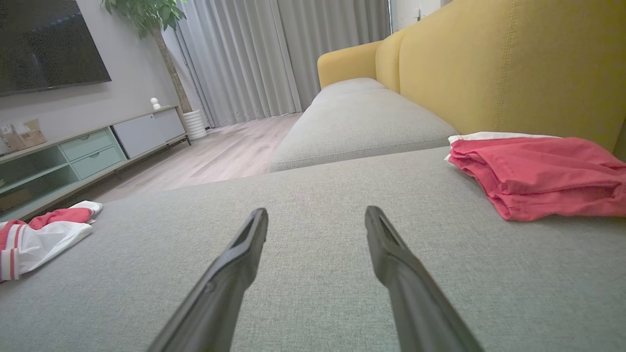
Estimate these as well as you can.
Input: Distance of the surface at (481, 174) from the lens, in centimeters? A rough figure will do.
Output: 27
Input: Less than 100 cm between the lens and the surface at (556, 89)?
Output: Yes
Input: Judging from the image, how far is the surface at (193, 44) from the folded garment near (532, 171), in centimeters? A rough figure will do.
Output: 432
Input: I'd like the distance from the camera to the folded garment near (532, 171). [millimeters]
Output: 235
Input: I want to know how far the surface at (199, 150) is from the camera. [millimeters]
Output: 2622
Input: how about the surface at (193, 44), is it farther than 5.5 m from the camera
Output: No
